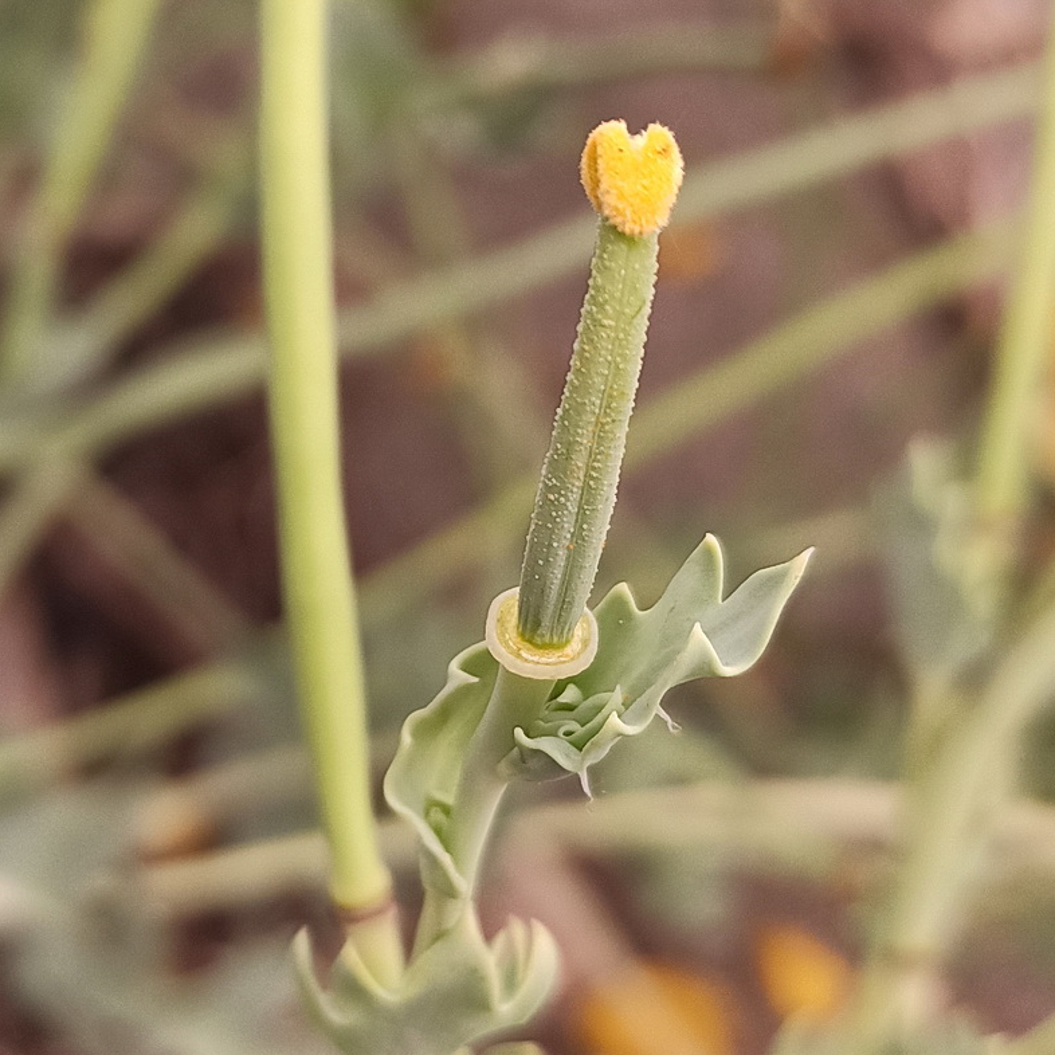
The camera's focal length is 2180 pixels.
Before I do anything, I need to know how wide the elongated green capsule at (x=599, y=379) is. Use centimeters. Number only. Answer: 0.5
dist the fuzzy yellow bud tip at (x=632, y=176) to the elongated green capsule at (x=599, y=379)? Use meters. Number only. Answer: 0.016
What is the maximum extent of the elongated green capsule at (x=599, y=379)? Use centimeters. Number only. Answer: 4.1
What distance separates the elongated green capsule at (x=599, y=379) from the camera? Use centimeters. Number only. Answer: 17.0
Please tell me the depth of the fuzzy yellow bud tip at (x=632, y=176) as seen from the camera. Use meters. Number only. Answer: 0.168
